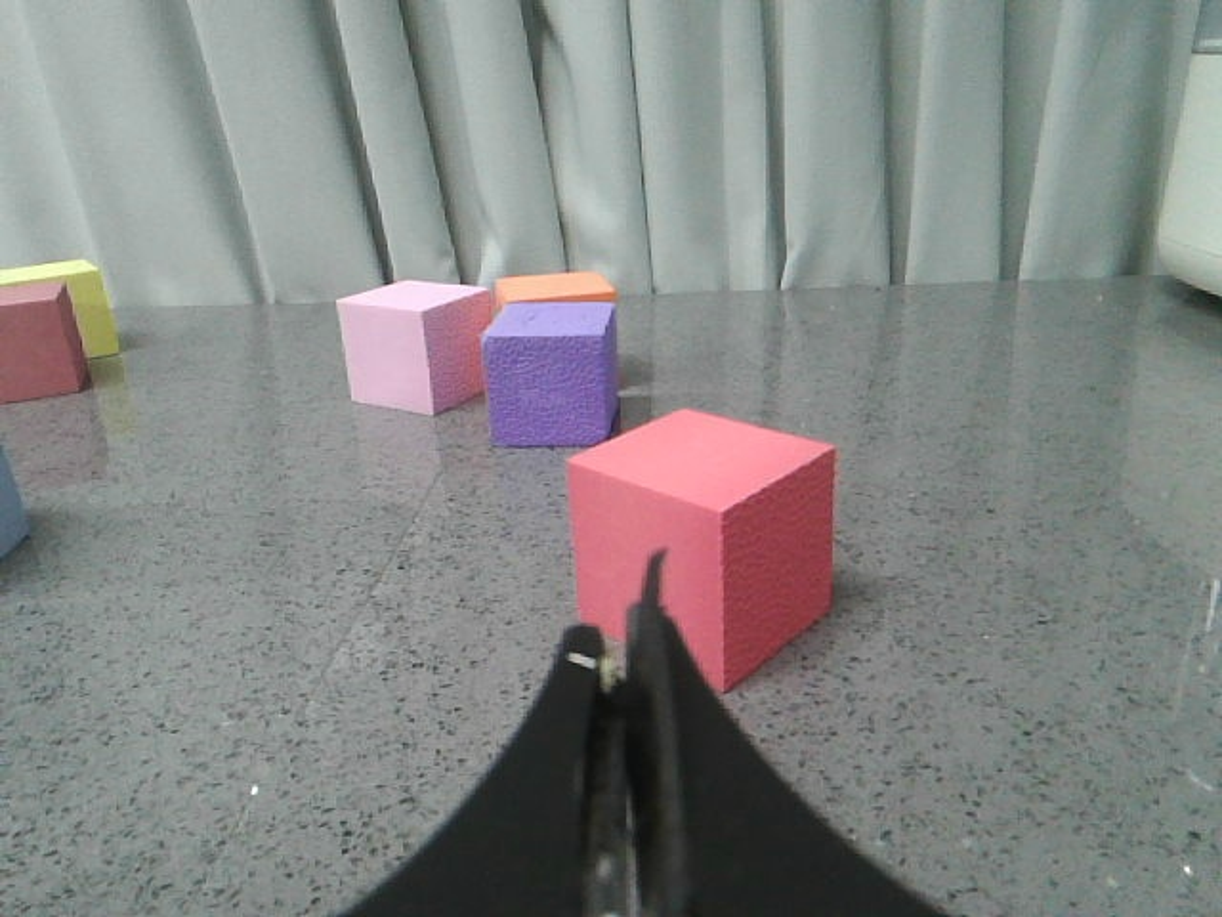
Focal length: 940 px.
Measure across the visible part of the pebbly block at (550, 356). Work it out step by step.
True size ~ 7.5 cm
Edges: (550, 302), (550, 444)
Size in pixels = 444 - 302 = 142 px
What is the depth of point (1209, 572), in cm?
32.9
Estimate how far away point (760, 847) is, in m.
0.069
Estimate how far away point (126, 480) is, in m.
0.454
